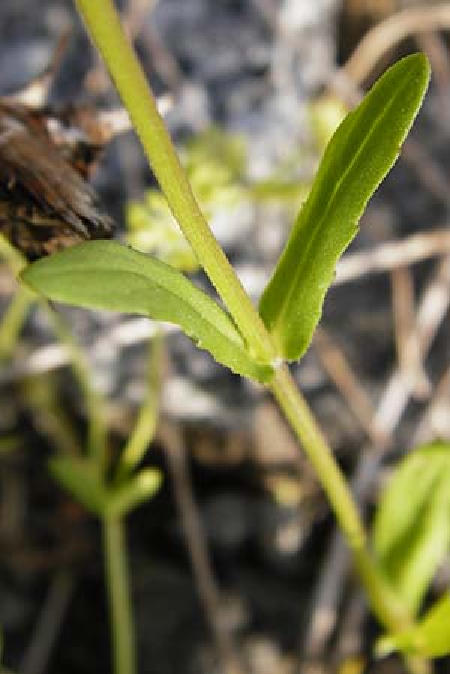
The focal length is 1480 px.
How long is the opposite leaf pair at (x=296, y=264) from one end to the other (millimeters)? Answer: 26 millimeters end to end.
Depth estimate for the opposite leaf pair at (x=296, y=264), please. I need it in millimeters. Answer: Roughly 96 millimeters from the viewpoint.
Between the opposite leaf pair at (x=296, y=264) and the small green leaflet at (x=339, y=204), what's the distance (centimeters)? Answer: I'd say 0.6 centimeters.
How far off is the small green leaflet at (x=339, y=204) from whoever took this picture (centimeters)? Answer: Its depth is about 9.1 centimeters.
